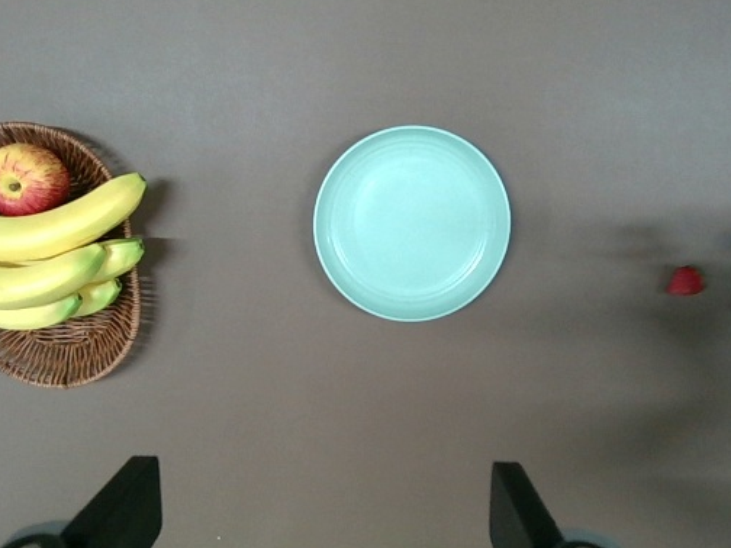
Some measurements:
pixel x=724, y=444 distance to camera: 64.0cm
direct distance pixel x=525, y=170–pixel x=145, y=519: 51.7cm
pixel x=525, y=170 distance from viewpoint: 57.8cm
